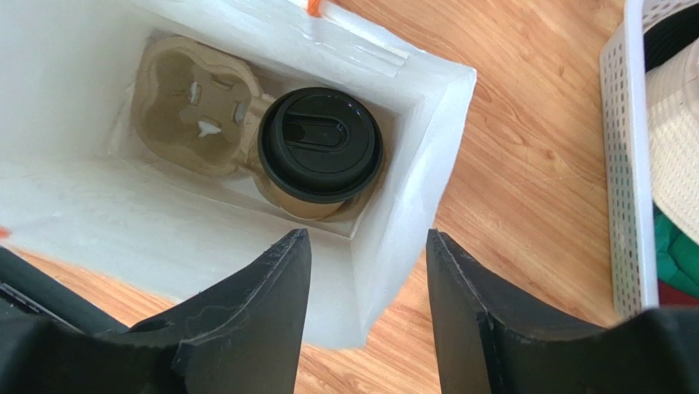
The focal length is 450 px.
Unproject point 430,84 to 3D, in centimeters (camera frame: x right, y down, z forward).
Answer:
(3.6, -5.0, 19.6)

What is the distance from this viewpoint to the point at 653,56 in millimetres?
395

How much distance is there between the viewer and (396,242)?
18.5cm

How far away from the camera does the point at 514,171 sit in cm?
43.6

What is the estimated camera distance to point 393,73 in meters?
0.206

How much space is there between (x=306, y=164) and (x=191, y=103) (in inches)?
6.90

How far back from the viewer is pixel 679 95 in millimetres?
339

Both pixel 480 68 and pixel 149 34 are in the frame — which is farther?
pixel 480 68

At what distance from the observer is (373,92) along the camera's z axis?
27.0cm

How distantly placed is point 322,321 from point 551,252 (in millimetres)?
337

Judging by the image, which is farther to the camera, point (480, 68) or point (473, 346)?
point (480, 68)

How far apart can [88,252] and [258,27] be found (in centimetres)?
13.5

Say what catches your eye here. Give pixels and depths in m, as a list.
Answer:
- white basket (619, 147): 0.389 m
- takeout coffee (320, 144): 0.307 m
- white paper bag (54, 53): 0.259 m
- pulp carrier (190, 105): 0.415 m

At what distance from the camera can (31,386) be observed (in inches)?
1.38

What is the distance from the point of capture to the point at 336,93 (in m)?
0.321

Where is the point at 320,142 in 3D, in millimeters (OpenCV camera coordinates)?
(-19, -37, 307)

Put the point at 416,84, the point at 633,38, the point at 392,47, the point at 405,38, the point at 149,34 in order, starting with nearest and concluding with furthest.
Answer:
1. the point at 392,47
2. the point at 416,84
3. the point at 633,38
4. the point at 149,34
5. the point at 405,38

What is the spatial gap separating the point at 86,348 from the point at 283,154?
0.851 feet
